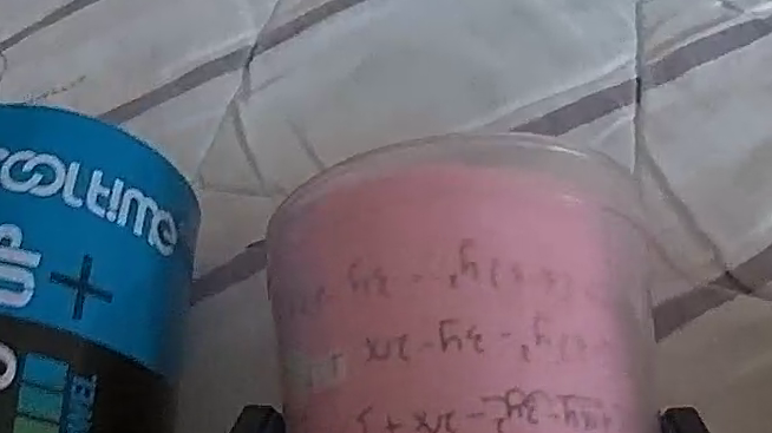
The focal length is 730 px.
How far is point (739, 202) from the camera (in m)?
0.165
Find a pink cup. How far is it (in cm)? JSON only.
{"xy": [456, 290], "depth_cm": 9.5}
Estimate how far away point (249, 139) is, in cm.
17.8
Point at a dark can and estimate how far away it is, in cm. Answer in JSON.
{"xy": [17, 402], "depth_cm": 9.0}
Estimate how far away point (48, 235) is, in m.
0.105
